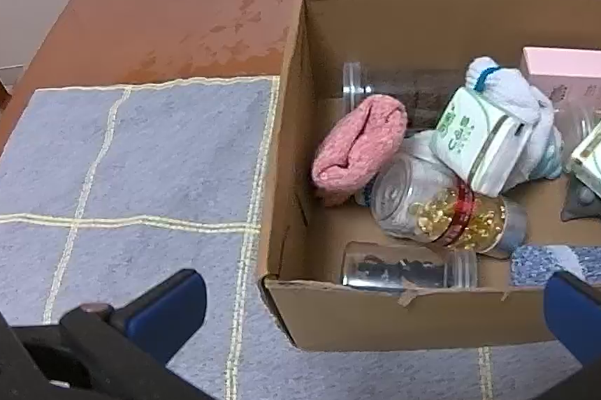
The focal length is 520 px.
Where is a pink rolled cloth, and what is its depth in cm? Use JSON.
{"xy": [357, 147], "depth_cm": 30.2}
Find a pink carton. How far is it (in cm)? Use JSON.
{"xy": [577, 74], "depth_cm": 35.8}
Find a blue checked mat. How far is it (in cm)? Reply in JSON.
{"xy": [116, 186], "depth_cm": 37.7}
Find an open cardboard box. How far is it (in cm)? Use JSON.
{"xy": [472, 322], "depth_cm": 23.9}
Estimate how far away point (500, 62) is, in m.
0.397
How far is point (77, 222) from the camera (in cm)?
35.5
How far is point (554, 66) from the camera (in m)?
0.362
